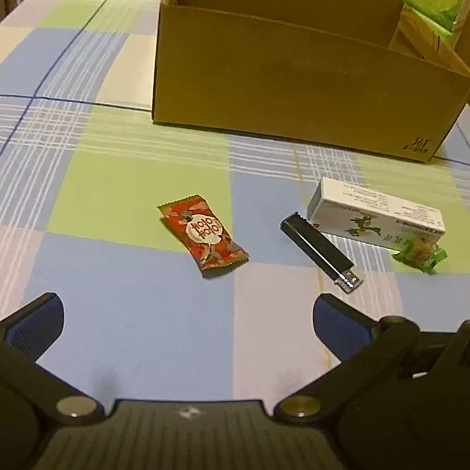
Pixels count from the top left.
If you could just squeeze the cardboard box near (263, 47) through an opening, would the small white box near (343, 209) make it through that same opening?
yes
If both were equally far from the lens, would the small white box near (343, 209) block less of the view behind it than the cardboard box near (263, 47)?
yes
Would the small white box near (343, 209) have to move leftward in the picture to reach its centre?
yes
